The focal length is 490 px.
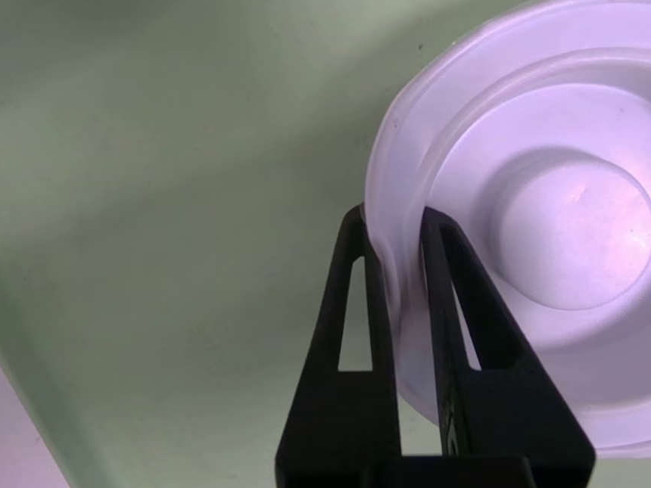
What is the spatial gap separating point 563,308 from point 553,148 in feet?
0.177

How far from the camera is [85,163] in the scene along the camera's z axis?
14.7cm

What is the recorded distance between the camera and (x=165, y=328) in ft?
0.516

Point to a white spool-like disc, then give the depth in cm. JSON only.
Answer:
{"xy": [580, 243], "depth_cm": 15.4}

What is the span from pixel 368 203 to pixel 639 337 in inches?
4.17

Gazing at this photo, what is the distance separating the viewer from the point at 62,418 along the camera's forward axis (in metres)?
0.174

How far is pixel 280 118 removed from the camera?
0.133 metres

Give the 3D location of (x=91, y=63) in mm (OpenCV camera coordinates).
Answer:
(-64, -50, 138)

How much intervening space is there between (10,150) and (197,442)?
10.8cm

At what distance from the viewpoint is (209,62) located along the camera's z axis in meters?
0.132

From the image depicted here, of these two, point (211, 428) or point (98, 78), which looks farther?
point (211, 428)

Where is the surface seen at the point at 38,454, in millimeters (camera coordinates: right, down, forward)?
(-104, 76, 184)

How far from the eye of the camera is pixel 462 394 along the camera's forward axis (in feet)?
0.310

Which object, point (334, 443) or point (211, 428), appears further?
point (211, 428)

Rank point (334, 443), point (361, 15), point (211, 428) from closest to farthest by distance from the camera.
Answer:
point (334, 443) < point (361, 15) < point (211, 428)

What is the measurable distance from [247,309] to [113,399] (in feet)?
0.198

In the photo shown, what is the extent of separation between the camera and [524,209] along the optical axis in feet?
0.505

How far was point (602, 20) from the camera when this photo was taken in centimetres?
12.4
